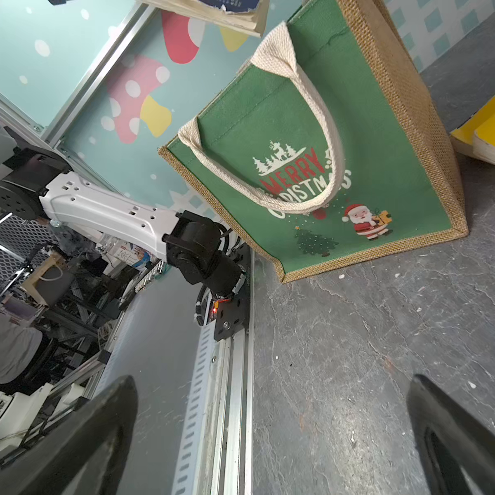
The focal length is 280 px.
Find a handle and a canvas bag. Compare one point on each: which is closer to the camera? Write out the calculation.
Handle: pixel (275, 55), depth ≈ 21.3 cm
Canvas bag: pixel (317, 155), depth ≈ 26.8 cm
Compare the depths: 21.3 < 26.8
Closer to the camera: handle
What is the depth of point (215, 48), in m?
0.570
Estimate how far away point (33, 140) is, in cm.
62.8
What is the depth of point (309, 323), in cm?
34.6
